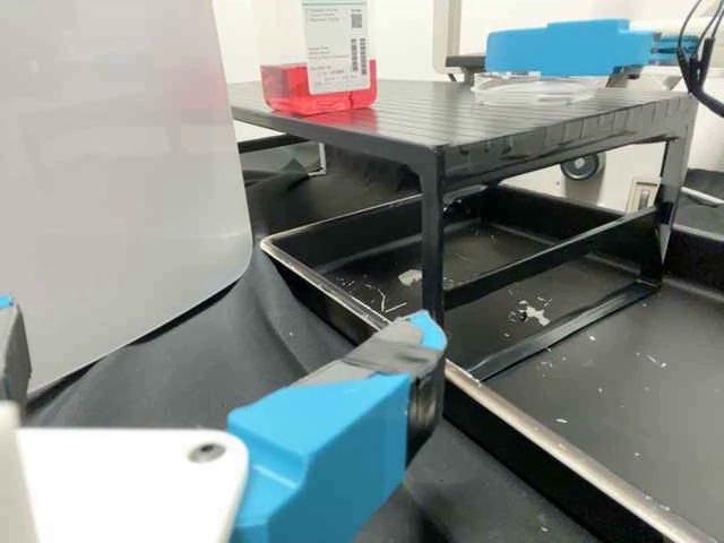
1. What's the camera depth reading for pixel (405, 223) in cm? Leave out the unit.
53.6
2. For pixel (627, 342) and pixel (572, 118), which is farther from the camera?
pixel (627, 342)
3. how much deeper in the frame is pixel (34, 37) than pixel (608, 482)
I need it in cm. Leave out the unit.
9.6
